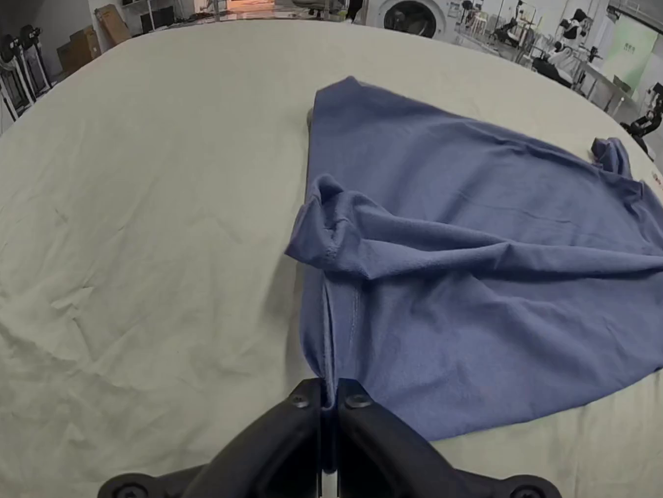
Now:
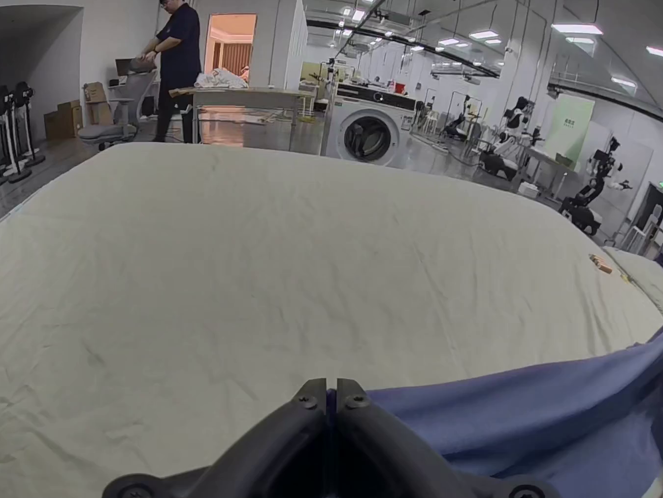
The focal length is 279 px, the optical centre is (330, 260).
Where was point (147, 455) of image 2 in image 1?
[94, 316]
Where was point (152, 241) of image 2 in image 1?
[151, 98]
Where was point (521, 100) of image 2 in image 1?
[579, 12]
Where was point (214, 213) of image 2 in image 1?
[225, 67]
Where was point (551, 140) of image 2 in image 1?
[609, 61]
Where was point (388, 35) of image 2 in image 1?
out of view
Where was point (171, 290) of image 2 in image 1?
[161, 133]
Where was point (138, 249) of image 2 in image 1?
[134, 107]
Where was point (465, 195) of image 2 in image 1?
[519, 76]
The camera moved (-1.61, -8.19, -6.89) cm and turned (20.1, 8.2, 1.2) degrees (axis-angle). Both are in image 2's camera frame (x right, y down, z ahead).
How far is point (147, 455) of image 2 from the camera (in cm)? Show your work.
Same point in image 1: (94, 316)
Lens distortion: too large to triangulate
Depth ≈ 16.1 cm
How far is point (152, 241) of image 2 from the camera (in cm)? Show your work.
Same point in image 1: (151, 98)
Lens distortion: too large to triangulate
Depth ≈ 38.6 cm
